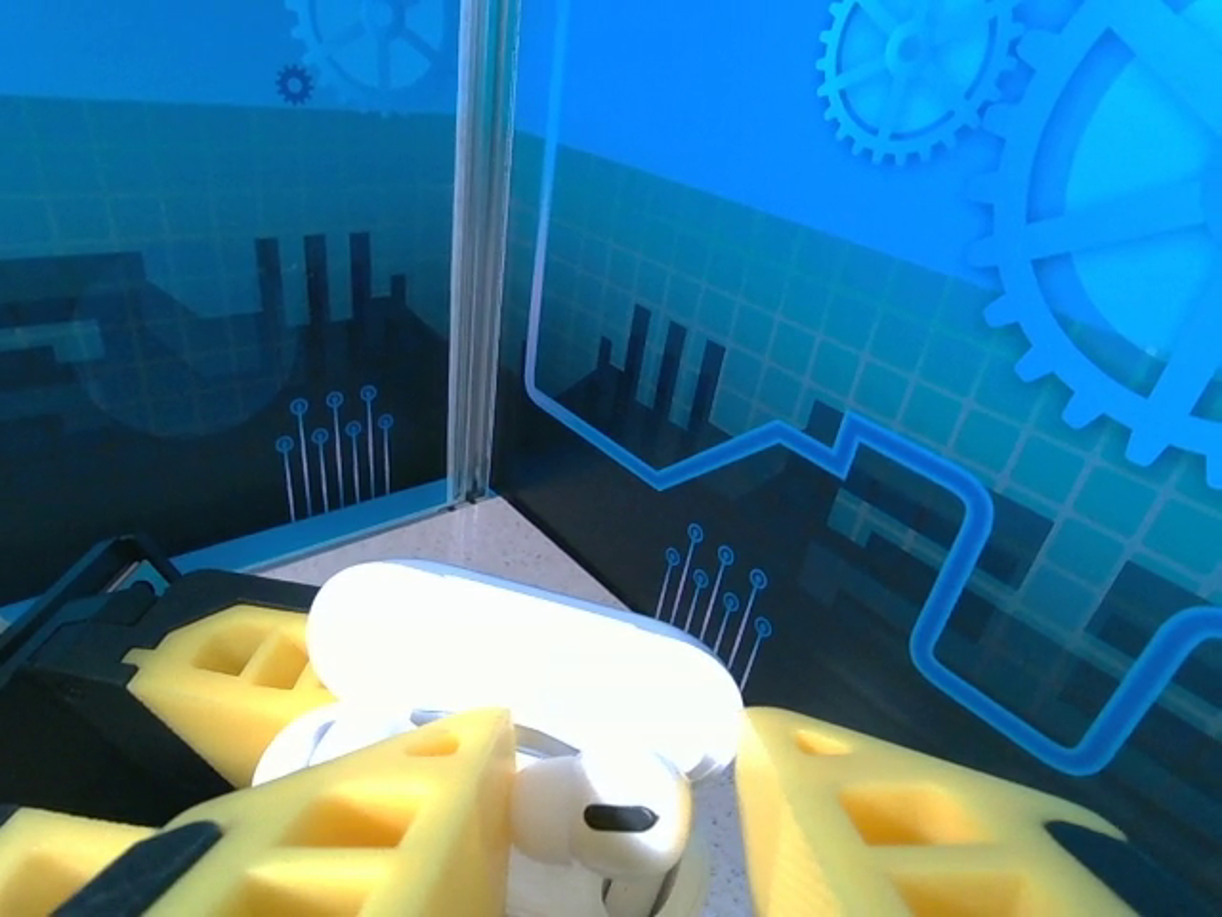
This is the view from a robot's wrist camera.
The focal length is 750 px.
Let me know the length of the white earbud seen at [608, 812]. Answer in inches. 0.8 in
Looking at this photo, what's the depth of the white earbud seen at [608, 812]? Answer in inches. 3.4 in
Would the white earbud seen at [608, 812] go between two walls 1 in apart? Yes
